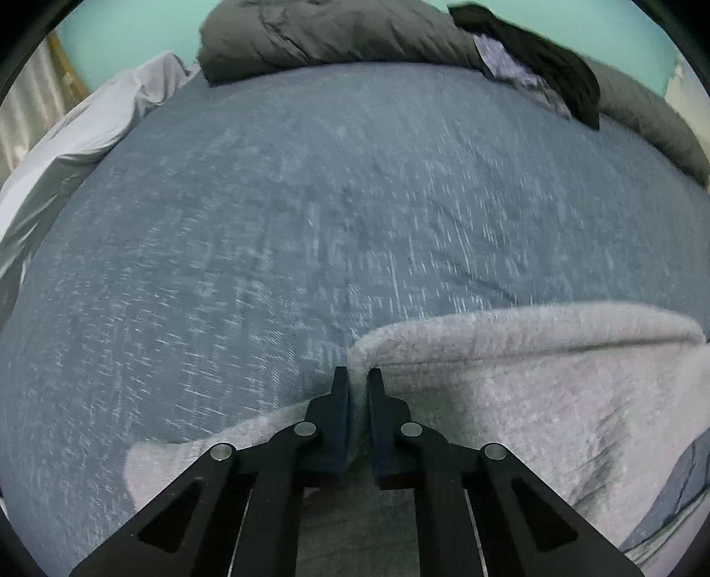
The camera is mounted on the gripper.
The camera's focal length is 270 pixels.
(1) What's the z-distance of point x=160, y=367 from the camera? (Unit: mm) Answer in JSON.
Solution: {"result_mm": 142}
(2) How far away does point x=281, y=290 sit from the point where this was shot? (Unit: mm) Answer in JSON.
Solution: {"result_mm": 166}
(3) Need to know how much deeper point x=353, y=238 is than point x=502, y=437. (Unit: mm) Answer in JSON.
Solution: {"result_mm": 69}
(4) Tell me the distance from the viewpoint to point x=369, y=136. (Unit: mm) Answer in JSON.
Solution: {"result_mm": 251}
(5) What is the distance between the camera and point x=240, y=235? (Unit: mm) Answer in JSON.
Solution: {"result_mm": 191}
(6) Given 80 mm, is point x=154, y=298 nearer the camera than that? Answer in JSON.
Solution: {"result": false}
